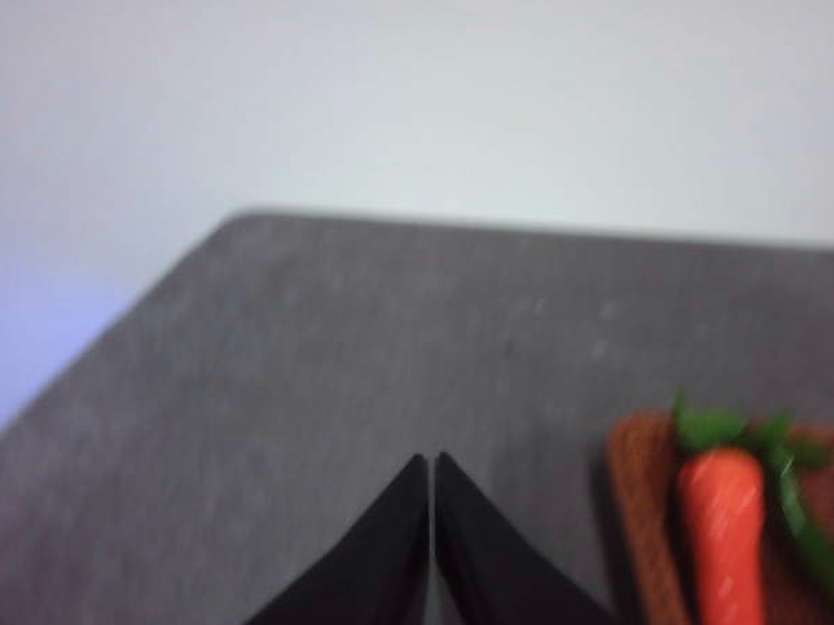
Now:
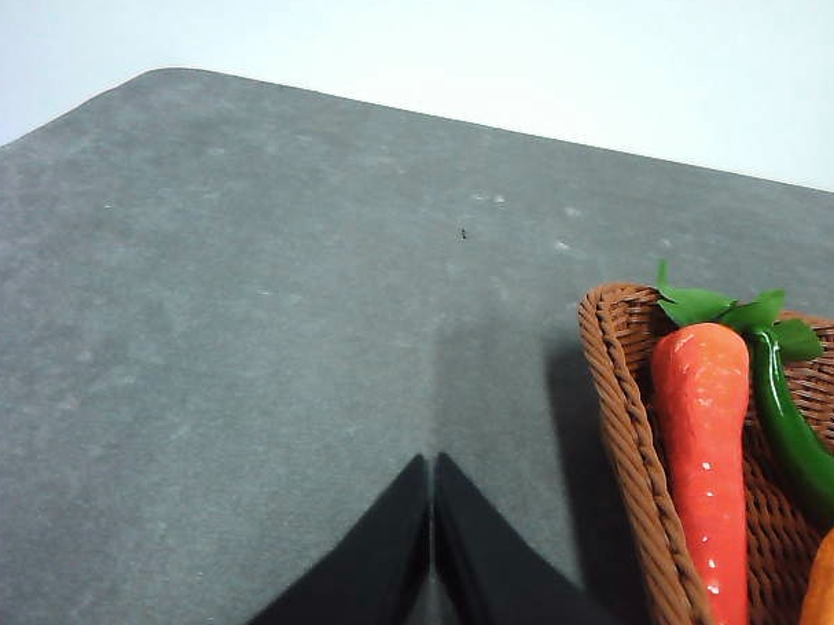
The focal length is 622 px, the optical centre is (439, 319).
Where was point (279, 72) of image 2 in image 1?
[336, 205]
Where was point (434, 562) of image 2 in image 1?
on the gripper
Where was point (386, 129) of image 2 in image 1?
[433, 247]
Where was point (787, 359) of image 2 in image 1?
[804, 470]
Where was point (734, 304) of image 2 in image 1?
[748, 424]
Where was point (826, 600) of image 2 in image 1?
out of view
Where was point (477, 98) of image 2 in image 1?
[512, 206]
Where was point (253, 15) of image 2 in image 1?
[311, 162]
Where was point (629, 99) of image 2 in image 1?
[654, 191]
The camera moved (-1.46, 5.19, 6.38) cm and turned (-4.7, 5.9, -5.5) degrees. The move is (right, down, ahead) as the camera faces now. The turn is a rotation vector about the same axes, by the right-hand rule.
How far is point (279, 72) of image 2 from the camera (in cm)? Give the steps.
Same point in image 1: (336, 205)
Lens distortion: small
With the camera's turn undone = (336, 205) rotated by (4.7, -5.9, 5.5) degrees = (281, 135)
Parallax in y = 135 - 72 = 63 px
Pixels from centre = 135 - 319 = -184 px
Depth = (focal length × move down - pixels from centre × move ahead) / parallax = (622 × 5.19 - (-184) × 6.38) / 63 = (3228.18 - (-1173.92)) / 63 = 4402.1 / 63 = 69.9 cm
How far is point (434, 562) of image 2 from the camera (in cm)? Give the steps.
Same point in image 1: it moves with the camera, so can't triangulate
Estimated depth ≈ 11.4 cm
